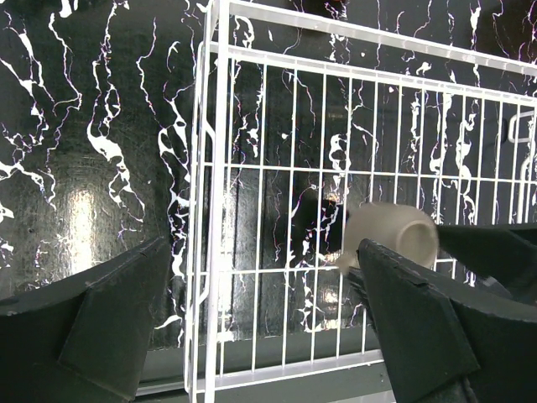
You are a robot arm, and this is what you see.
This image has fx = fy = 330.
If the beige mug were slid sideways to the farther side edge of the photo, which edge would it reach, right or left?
left
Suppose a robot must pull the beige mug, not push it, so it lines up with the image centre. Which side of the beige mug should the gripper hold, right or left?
left
